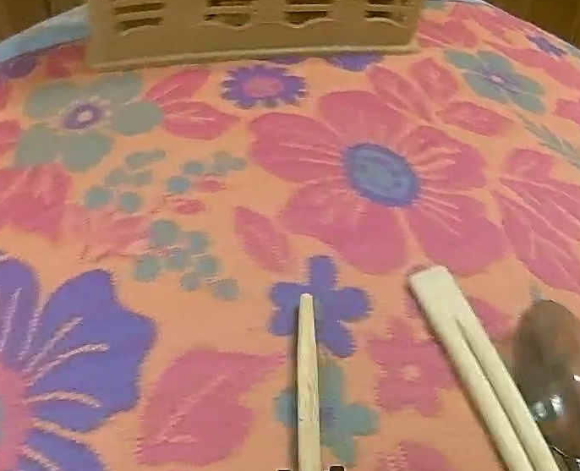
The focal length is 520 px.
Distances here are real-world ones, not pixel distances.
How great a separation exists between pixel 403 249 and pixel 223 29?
0.151 metres

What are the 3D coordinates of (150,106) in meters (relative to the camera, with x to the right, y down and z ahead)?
(-0.063, -0.061, 0.229)

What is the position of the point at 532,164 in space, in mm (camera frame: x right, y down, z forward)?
(113, -39, 228)

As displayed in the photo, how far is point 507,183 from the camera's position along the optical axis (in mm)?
215

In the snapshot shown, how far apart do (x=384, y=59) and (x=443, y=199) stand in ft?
0.375

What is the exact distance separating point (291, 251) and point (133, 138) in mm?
90

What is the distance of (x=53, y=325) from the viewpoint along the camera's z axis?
5.87 inches

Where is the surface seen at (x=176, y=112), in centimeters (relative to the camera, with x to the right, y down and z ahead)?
(-5.0, -5.7, 22.7)

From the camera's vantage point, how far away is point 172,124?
0.220 meters

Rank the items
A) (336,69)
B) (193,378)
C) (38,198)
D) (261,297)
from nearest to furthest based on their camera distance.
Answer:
1. (193,378)
2. (261,297)
3. (38,198)
4. (336,69)

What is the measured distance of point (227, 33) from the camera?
0.253 meters

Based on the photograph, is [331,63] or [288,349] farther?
[331,63]

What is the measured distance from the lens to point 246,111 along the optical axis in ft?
0.754

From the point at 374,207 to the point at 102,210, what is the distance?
0.329 feet

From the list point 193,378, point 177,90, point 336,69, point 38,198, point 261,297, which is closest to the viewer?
point 193,378

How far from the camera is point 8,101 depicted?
0.762 feet

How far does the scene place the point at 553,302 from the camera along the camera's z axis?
0.157m

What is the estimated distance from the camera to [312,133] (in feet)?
0.729

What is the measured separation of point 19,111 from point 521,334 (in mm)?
237

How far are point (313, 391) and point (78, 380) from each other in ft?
0.224

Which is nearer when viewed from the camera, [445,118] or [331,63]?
[445,118]

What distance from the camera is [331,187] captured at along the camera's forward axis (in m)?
0.199

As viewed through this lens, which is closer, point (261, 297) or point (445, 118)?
point (261, 297)
